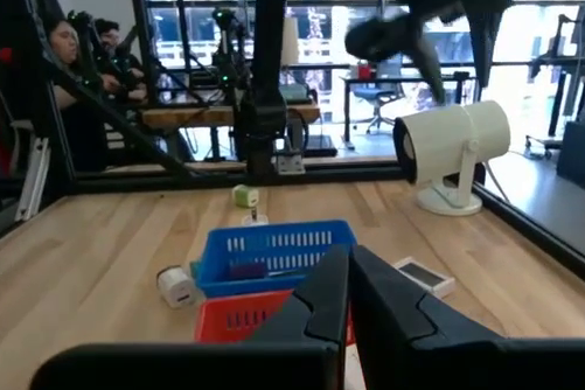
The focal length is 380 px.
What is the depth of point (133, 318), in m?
0.368
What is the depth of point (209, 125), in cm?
165.8
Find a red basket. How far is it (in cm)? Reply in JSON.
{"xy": [230, 317], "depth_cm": 30.2}
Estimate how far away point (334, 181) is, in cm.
73.0
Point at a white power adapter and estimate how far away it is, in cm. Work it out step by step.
Position in the image: (175, 285)
Edges: (170, 267), (183, 306)
Span in the image = √((183 - 170)² + (306 - 267)²) = 41 px
Actual span ≈ 4.2 cm
Depth = focal length × actual span / span in the image = 380 × 4.2 / 41 = 38.9 cm
